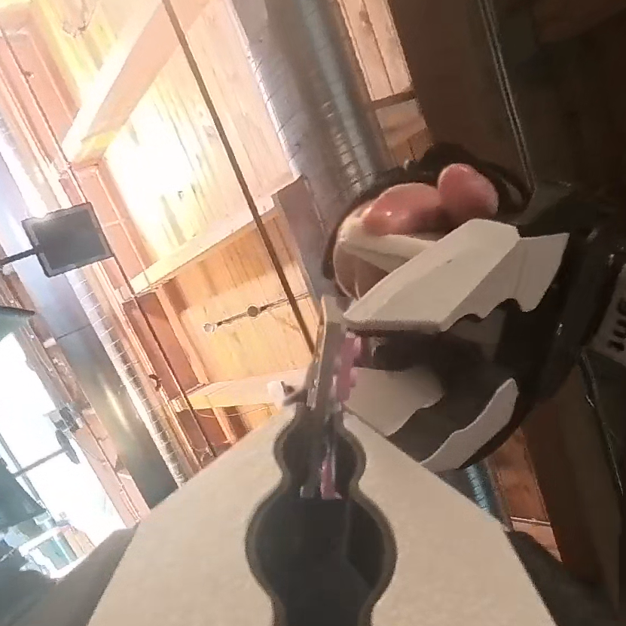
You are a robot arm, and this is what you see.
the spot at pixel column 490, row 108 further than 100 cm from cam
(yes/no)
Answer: yes
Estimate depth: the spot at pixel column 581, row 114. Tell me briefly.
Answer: From the lens, the spot at pixel column 581, row 114 is about 275.3 cm away.
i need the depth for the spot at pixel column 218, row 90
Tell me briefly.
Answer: The spot at pixel column 218, row 90 has a depth from the camera of 458.1 cm.
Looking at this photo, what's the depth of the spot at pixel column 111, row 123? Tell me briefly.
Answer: The spot at pixel column 111, row 123 sits 557.6 cm from the camera.
